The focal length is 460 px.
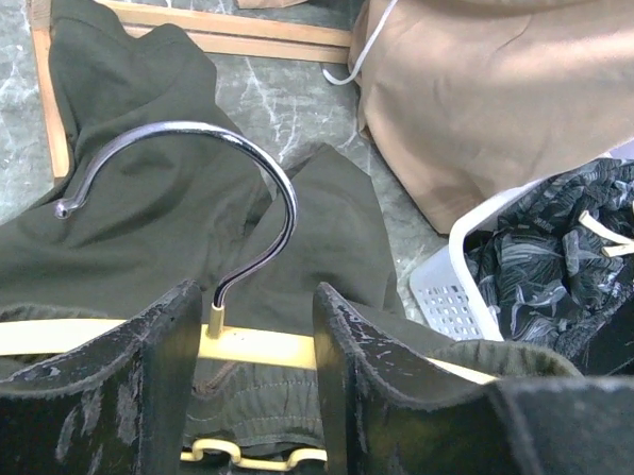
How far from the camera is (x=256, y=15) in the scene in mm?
486

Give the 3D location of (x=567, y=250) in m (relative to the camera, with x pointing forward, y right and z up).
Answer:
(0.501, 0.260, -0.013)

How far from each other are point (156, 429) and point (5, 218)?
29.6 cm

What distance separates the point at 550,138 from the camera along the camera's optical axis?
1.200 feet

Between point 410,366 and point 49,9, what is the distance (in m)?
0.373

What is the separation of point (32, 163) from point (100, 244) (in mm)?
90

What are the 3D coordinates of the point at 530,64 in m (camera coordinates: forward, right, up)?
(0.335, 0.149, 0.122)

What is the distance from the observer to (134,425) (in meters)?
0.075

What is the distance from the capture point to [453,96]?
39.0 centimetres

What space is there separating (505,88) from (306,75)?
223 mm

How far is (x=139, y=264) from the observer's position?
0.326 meters

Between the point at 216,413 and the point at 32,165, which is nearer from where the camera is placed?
the point at 216,413

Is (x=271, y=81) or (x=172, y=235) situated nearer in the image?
(x=172, y=235)

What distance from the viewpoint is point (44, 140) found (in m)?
0.337

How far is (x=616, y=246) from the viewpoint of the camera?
0.526m

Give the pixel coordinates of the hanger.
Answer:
(272, 349)

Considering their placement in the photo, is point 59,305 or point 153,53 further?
point 153,53

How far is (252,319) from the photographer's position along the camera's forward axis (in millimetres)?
357
